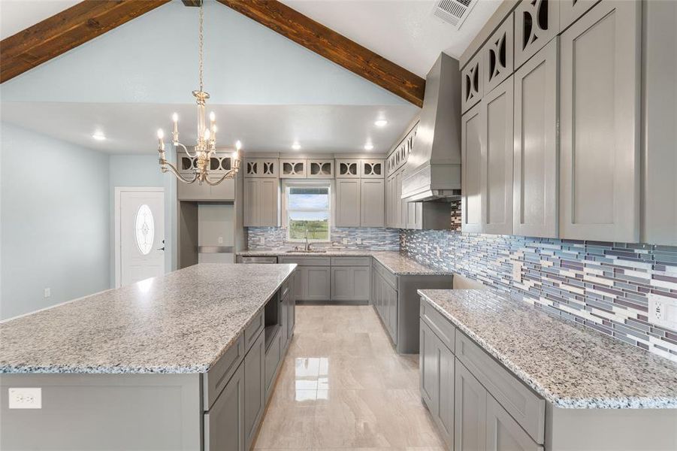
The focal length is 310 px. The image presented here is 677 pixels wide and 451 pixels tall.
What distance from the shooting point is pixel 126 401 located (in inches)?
45.8

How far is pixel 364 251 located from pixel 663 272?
4.66 metres

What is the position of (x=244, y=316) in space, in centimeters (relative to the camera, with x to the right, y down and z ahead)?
(-51, 49, 166)

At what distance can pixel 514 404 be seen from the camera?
1.15 metres

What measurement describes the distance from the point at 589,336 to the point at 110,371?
196 cm

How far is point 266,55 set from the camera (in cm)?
331

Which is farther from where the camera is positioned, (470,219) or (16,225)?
(16,225)

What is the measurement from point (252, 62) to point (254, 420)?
3.29 meters

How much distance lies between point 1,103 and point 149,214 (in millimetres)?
2790

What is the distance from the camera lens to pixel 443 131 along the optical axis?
249 centimetres

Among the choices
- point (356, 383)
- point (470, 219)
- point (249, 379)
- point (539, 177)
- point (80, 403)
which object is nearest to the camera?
point (80, 403)

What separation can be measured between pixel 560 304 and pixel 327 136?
3538 mm

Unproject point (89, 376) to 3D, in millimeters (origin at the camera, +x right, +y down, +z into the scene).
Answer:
(-940, 568, 1154)

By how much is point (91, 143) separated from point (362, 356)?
5.39 metres

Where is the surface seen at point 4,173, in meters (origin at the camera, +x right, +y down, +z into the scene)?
(-4.53, -0.71, 4.16)

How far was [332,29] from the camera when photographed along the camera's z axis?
3.01 meters

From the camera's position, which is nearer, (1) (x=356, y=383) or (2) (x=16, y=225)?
(1) (x=356, y=383)

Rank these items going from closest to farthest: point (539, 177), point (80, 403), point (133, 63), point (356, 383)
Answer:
point (80, 403)
point (539, 177)
point (356, 383)
point (133, 63)

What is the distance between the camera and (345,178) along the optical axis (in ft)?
18.2

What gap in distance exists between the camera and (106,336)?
1354 mm

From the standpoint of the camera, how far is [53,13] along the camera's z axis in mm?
2980

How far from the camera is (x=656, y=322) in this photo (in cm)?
118

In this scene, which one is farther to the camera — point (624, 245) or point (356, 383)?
point (356, 383)
